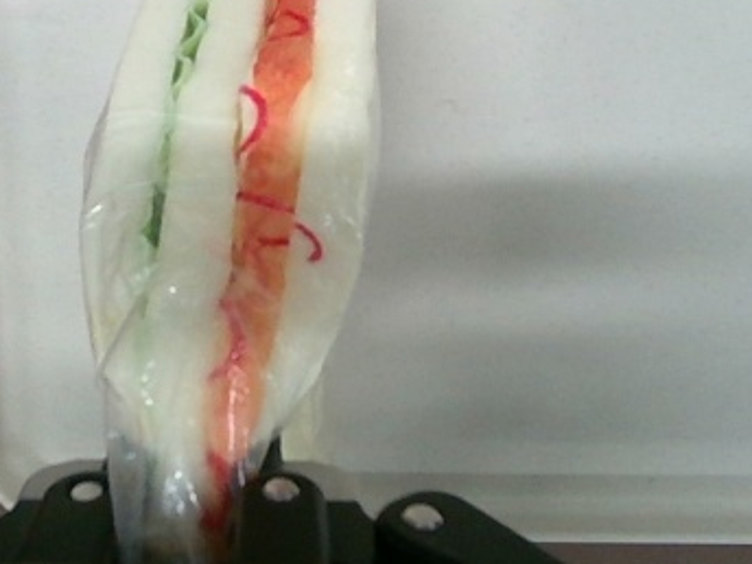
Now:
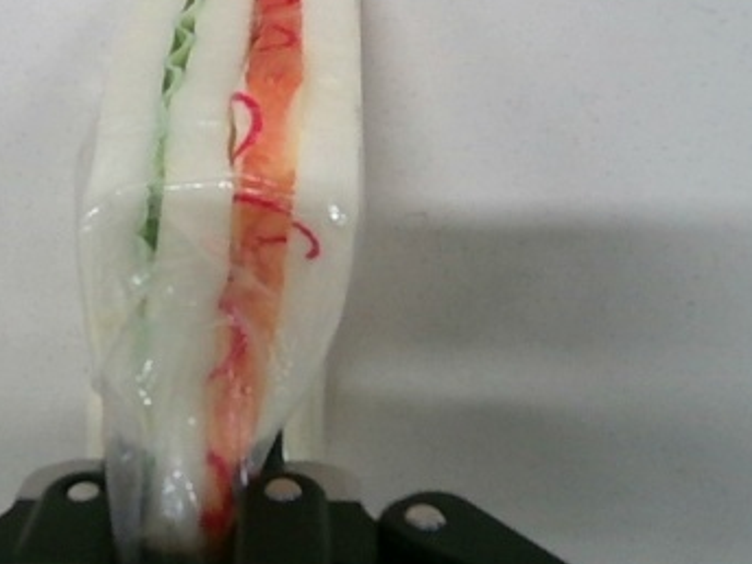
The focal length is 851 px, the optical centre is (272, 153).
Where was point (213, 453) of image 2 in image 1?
moved
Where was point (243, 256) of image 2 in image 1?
moved
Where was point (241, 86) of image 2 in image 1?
moved
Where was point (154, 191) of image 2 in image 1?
moved
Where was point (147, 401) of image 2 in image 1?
moved
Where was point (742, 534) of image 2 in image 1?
[696, 331]
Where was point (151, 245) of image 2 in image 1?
moved
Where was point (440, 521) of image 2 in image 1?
on the gripper
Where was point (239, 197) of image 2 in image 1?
moved
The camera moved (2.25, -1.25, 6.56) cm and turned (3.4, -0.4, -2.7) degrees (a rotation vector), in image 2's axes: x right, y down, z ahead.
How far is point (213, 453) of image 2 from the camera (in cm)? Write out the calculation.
Same point in image 1: it moved, so can't triangulate
Depth by eye: about 12.4 cm
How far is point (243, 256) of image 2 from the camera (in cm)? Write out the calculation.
Same point in image 1: it moved, so can't triangulate
Depth by eye: about 13.7 cm
